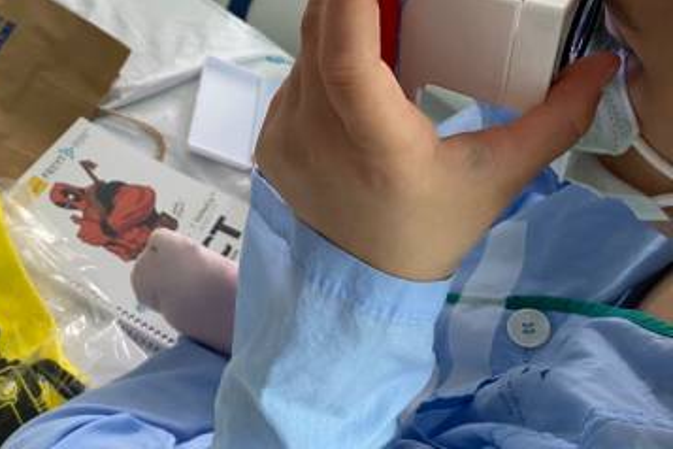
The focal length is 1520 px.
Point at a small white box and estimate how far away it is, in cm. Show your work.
Pixel: (229, 112)
Opposite edges: (221, 161), (238, 66)
Size in the image = sqrt((238 - 221)^2 + (161 - 66)^2) = 97 px
Physical size: about 7.8 cm
Distance from the camera = focal length * physical size / size in the image = 1520 * 7.8 / 97 = 122.2 cm
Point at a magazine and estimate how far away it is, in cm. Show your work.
Pixel: (125, 216)
Opposite edges: (42, 157), (234, 259)
Size in the image = sqrt((234 - 42)^2 + (259 - 157)^2) = 217 px
Physical size: about 16.7 cm
Distance from the camera = focal length * physical size / size in the image = 1520 * 16.7 / 217 = 117.0 cm
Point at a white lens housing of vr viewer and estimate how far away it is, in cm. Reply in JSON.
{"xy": [498, 29], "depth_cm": 75.2}
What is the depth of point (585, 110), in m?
0.759
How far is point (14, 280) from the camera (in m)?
1.098
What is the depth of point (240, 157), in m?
1.207
